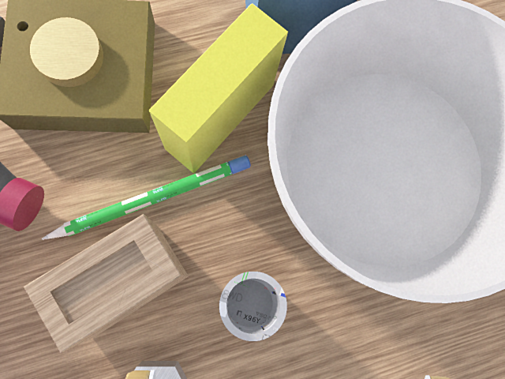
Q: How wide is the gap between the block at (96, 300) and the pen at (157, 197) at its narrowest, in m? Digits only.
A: 0.014
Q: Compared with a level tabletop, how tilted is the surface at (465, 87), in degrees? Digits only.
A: 72
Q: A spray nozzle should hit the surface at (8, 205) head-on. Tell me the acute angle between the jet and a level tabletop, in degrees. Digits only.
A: 79
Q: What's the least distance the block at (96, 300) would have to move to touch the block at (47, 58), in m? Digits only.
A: 0.065
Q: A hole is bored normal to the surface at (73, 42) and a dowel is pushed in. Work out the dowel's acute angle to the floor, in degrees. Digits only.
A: 90
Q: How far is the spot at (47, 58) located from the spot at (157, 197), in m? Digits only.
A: 0.108
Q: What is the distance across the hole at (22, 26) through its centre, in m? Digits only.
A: 0.007
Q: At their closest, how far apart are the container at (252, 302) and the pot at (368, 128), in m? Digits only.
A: 0.029
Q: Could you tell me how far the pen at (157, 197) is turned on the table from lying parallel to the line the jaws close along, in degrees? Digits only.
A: 23
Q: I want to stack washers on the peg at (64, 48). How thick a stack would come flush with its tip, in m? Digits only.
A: 0.011
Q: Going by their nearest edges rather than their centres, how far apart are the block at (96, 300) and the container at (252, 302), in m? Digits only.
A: 0.024
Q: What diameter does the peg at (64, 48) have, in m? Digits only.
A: 0.042
